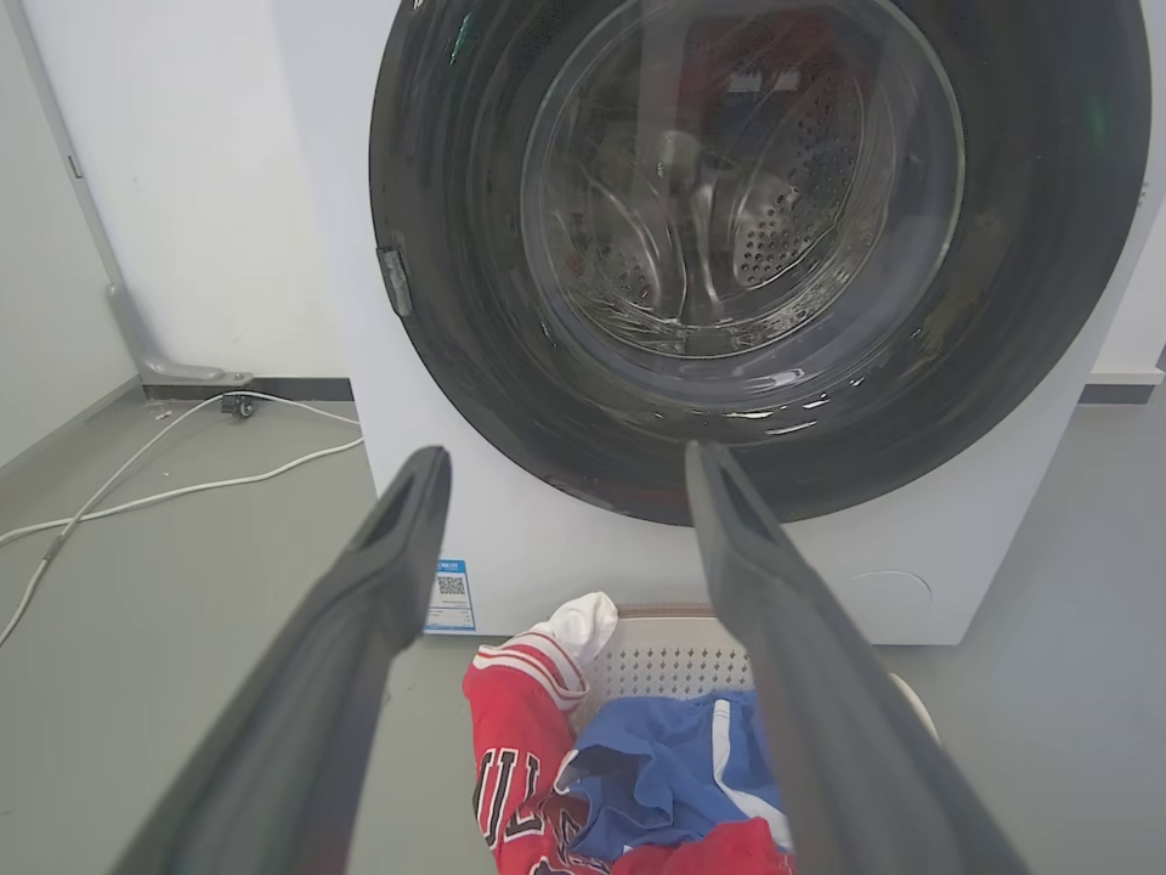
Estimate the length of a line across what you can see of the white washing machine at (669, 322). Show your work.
Physical size: about 59.8 cm
Endpoints: (341, 322), (1109, 322)
Size in pixels = 1109 - 341 = 768 px
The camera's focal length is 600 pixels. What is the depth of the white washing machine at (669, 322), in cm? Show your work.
Depth = focal length * physical size / size in pixels = 600 * 59.8 / 768 = 46.7 cm
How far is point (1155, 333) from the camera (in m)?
1.05
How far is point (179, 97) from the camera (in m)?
0.92
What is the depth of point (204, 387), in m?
1.17
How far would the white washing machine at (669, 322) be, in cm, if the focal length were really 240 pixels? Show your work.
Depth = focal length * physical size / size in pixels = 240 * 59.8 / 768 = 18.7 cm
